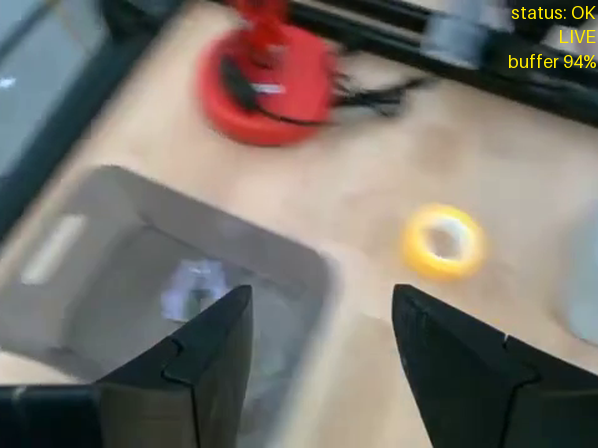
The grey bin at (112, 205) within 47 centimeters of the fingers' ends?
yep
